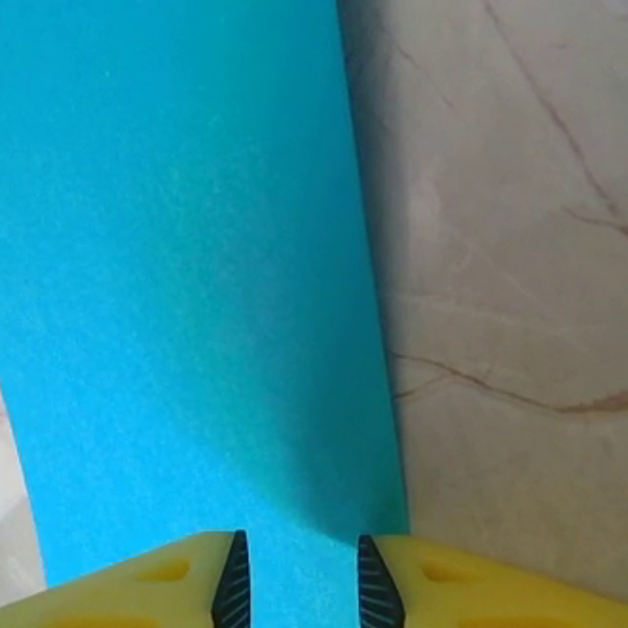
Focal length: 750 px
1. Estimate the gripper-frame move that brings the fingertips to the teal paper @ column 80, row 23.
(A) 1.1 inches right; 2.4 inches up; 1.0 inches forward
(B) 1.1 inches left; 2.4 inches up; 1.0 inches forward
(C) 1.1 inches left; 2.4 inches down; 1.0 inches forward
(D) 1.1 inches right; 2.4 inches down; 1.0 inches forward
B
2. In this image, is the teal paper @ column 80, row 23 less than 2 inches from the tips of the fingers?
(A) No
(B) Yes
A
